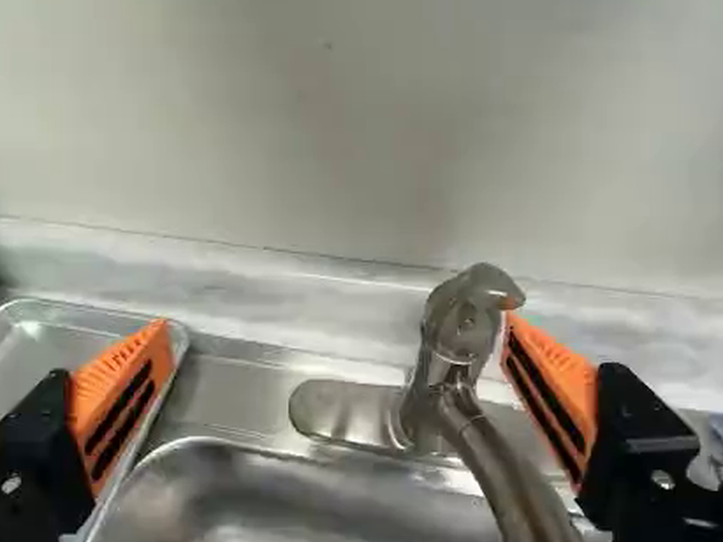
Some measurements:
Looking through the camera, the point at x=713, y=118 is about 26.2cm away.
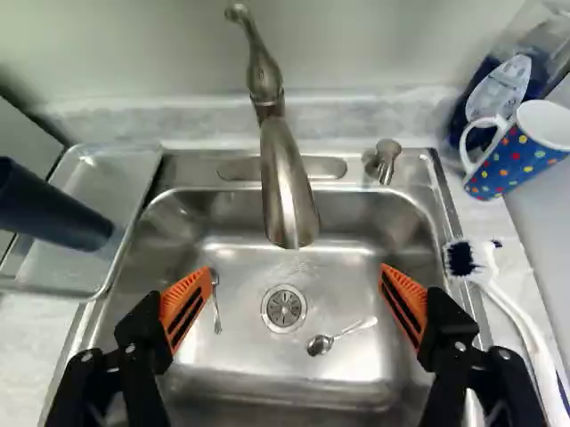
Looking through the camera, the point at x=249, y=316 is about 52.3cm away.
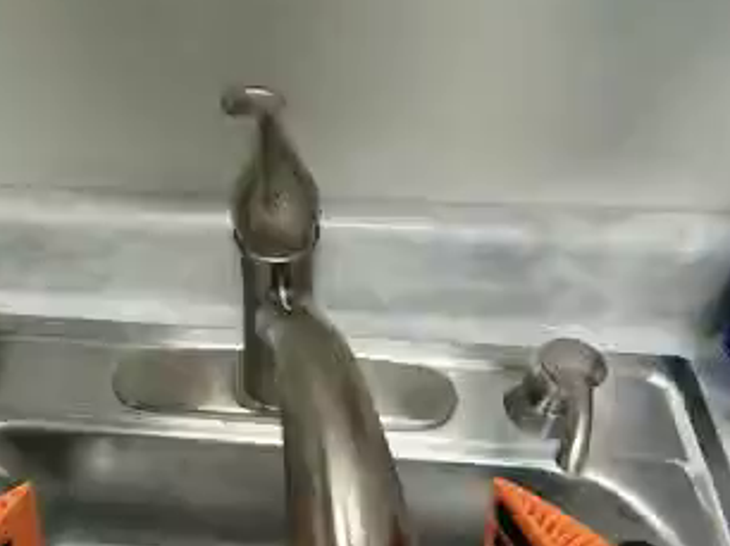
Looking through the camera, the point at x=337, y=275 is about 46.0cm away.
